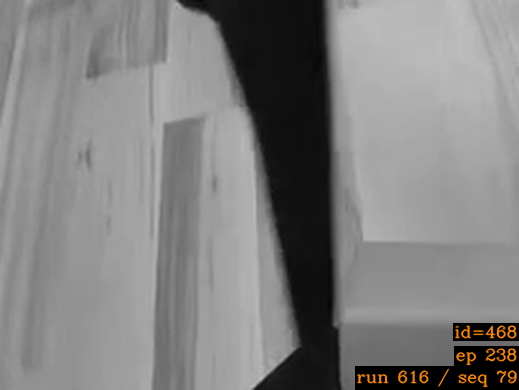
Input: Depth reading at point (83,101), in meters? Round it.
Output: 0.38 metres.
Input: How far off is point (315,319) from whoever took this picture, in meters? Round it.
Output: 0.11 metres.
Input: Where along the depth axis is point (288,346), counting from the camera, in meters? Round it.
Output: 0.27 metres.
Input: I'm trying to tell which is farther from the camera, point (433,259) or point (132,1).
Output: Point (132,1).
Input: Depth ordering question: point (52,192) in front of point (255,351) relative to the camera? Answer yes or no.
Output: No.
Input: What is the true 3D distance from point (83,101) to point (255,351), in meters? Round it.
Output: 0.17 metres.
